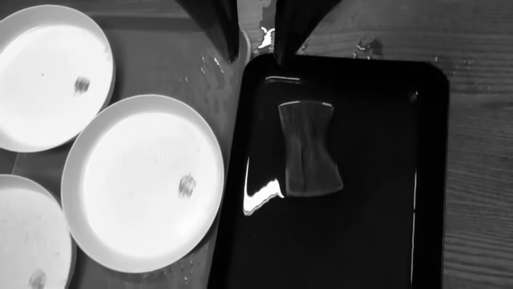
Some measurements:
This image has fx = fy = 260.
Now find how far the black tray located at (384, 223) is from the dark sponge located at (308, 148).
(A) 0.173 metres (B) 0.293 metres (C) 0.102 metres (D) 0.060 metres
(C)
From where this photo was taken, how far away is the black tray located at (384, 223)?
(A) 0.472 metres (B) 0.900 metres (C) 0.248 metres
(C)
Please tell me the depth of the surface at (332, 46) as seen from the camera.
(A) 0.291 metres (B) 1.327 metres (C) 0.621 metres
(A)
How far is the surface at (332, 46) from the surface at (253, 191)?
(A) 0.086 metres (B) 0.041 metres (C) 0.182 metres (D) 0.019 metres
(C)
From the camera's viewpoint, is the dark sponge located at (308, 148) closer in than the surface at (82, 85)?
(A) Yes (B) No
(A)
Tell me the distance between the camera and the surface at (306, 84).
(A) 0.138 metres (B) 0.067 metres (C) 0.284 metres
(C)
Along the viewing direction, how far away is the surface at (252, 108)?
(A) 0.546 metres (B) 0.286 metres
(B)
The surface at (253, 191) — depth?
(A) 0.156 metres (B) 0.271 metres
(B)
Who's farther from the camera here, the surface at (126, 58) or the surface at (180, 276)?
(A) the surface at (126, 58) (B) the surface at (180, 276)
(A)
